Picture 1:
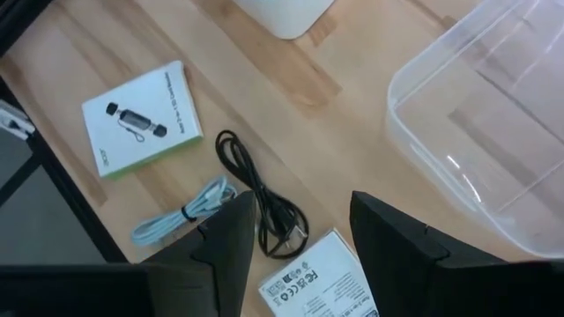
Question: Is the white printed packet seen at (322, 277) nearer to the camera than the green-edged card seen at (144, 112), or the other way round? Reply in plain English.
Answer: The nearer one is the white printed packet.

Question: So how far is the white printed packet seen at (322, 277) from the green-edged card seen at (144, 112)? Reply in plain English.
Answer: I get 231mm.

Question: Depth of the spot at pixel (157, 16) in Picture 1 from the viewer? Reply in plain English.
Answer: 315mm, roughly.

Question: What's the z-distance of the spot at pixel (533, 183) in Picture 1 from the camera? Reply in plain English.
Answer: 227mm.

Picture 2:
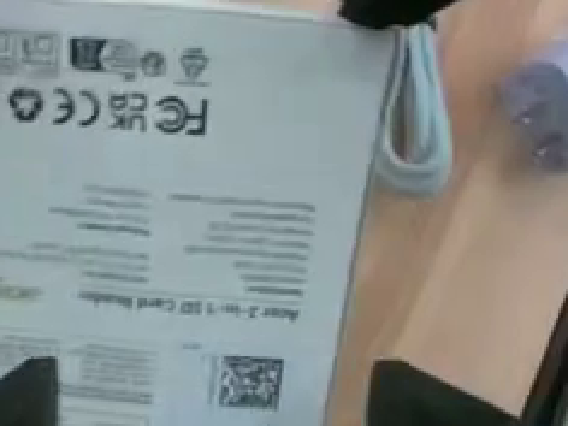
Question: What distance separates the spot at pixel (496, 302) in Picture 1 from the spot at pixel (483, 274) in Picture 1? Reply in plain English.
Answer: approx 4mm

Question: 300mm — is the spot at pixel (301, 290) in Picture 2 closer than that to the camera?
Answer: Yes.

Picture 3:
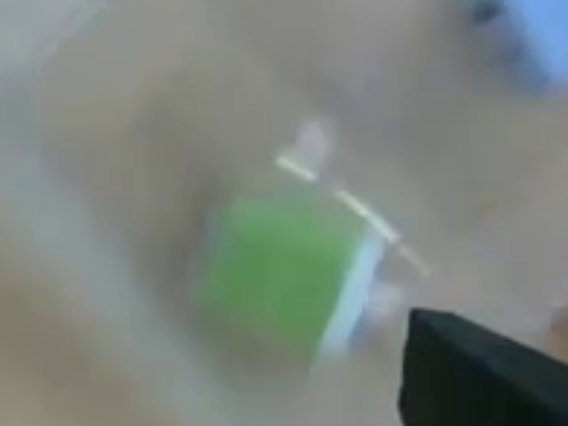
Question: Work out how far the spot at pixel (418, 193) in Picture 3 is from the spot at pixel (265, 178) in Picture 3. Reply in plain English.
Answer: 43mm or so.

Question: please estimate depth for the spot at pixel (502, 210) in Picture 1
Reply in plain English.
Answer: 230mm.

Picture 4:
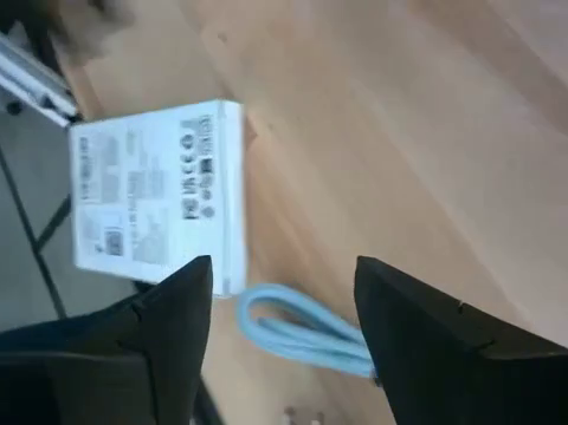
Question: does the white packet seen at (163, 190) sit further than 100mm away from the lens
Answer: Yes.

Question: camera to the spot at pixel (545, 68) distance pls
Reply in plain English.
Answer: Roughly 118mm from the viewpoint.

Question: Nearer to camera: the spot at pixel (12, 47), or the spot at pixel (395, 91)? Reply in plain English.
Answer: The spot at pixel (395, 91), by the look of it.

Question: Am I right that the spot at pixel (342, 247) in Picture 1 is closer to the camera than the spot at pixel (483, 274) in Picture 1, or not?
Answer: No.

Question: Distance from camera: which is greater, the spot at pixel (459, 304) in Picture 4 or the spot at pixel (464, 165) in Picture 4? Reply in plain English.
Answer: The spot at pixel (464, 165) in Picture 4 is deeper.

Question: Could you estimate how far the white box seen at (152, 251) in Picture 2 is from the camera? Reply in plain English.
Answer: It's 155mm away.

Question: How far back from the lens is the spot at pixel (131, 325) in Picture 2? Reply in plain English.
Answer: Roughly 160mm from the viewpoint.

